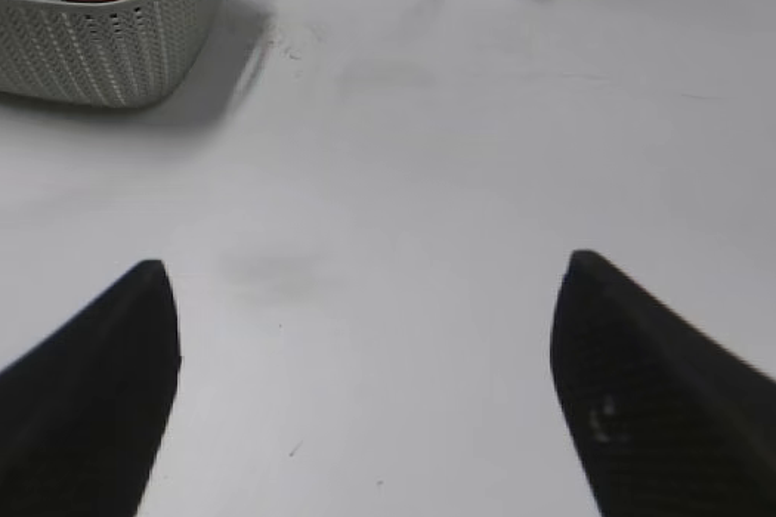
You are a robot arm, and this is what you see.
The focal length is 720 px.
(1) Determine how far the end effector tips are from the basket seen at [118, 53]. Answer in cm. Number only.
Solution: 30.0
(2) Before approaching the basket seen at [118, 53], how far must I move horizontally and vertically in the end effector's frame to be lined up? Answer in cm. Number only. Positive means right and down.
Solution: (-12.5, 3.1)
